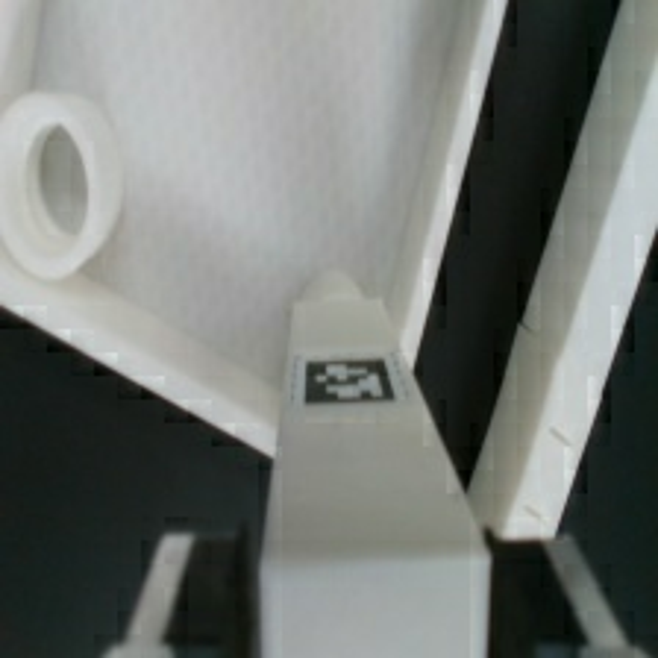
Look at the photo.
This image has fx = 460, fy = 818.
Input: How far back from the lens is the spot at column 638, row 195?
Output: I'd say 0.175 m.
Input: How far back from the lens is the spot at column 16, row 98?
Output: I'd say 0.160 m.
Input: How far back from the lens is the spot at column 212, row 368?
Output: I'd say 0.181 m.
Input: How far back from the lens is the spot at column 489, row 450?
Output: I'd say 0.211 m.
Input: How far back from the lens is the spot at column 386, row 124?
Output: I'd say 0.187 m.
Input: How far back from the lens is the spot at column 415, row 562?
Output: I'd say 0.071 m.
